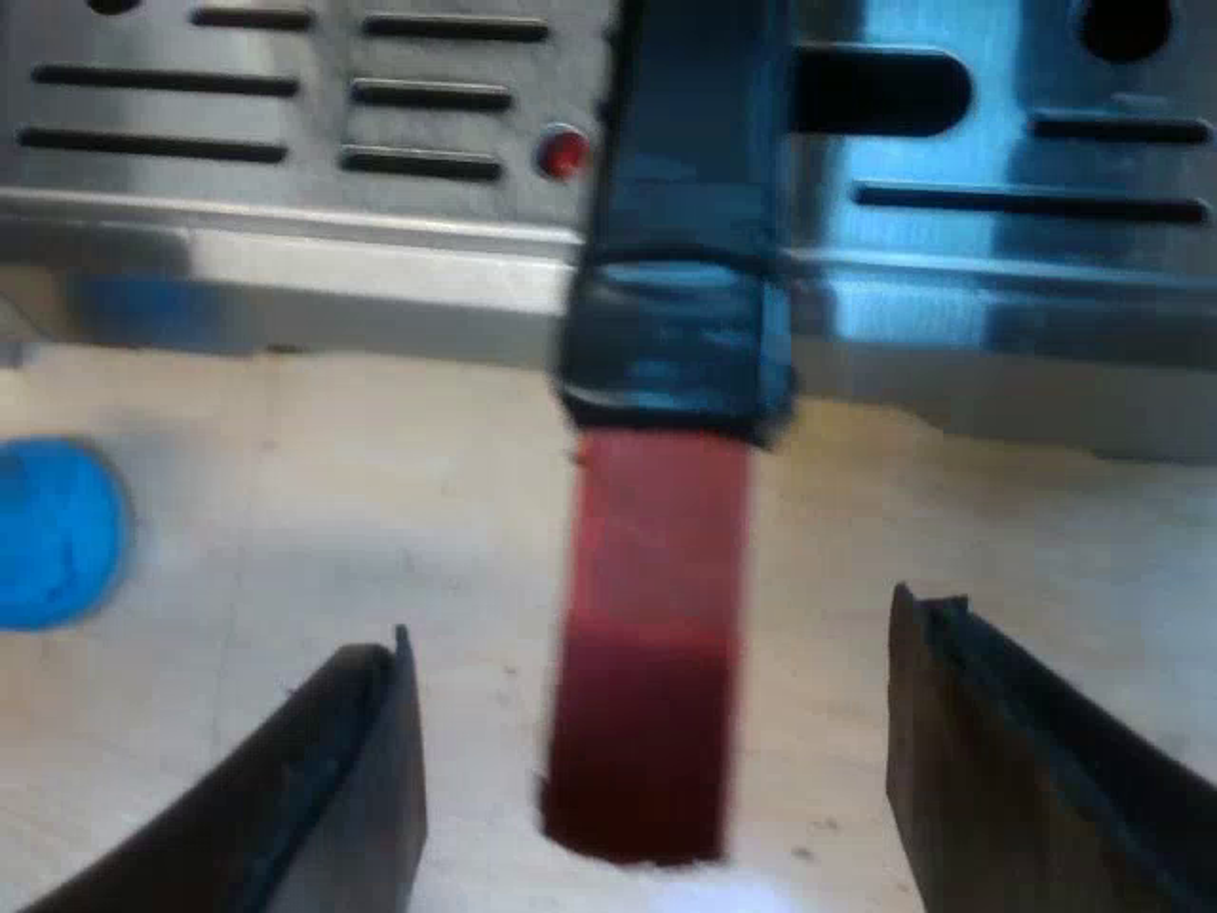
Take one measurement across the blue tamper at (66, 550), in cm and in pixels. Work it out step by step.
Actual size ≈ 4.9 cm
Edges: (66, 438), (66, 622)
Apparent size = 622 - 438 = 184 px
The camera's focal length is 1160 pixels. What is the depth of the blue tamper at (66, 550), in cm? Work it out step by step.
Depth = focal length * actual size / apparent size = 1160 * 4.9 / 184 = 30.9 cm
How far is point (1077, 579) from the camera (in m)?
0.264
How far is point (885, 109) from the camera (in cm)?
24.4
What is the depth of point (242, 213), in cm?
25.7
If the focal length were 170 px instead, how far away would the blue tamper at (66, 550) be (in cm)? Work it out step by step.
Depth = focal length * actual size / apparent size = 170 * 4.9 / 184 = 4.5 cm
